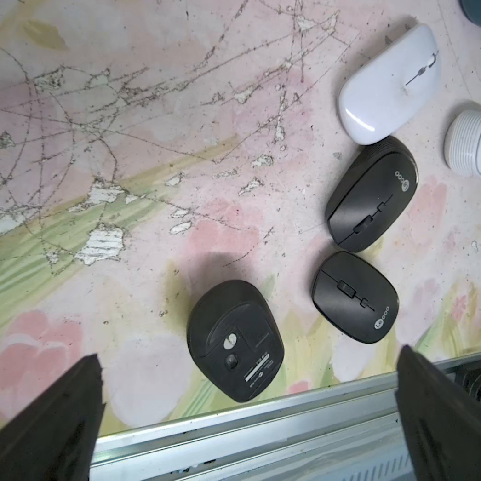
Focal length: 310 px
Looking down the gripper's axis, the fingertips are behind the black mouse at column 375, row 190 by 15.8 centimeters.
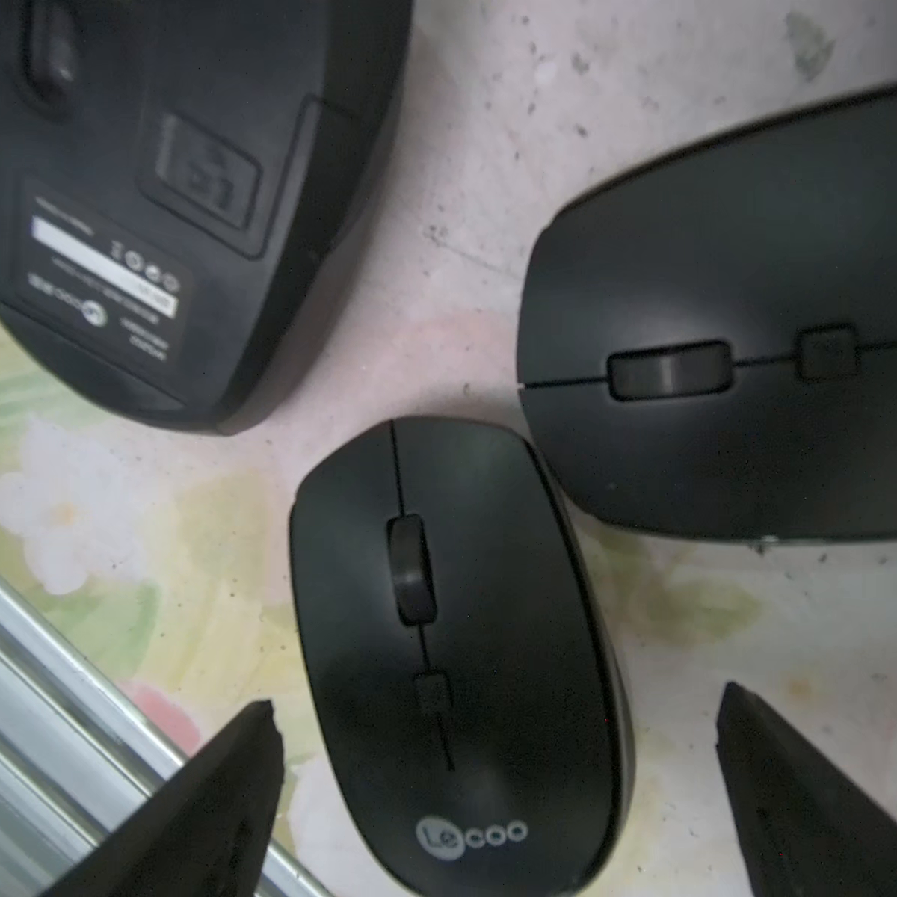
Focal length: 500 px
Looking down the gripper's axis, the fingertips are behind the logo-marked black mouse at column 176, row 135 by 1.7 centimeters.
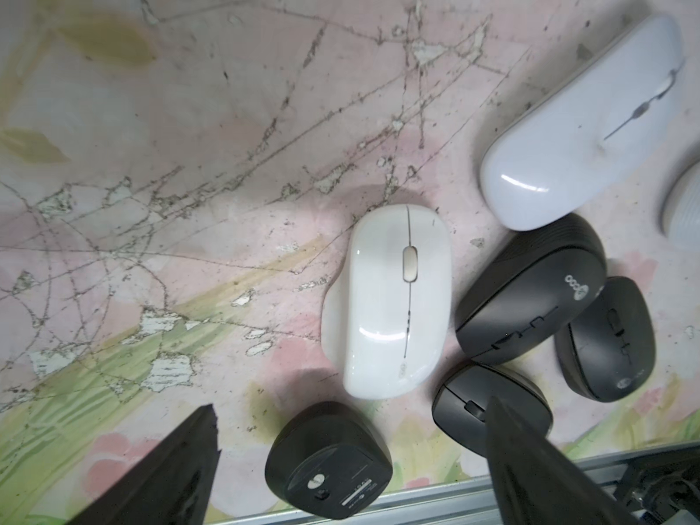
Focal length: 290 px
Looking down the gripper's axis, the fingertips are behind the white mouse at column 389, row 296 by 5.4 centimeters.
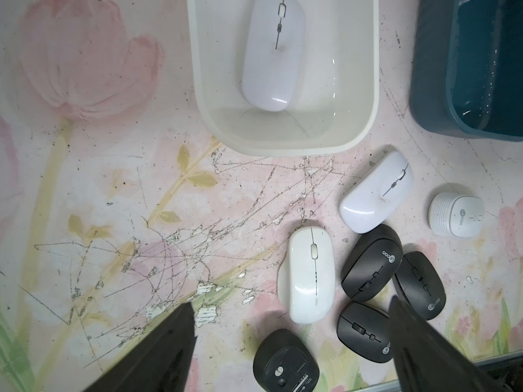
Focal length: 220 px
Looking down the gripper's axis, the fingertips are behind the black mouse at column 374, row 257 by 14.3 centimeters.
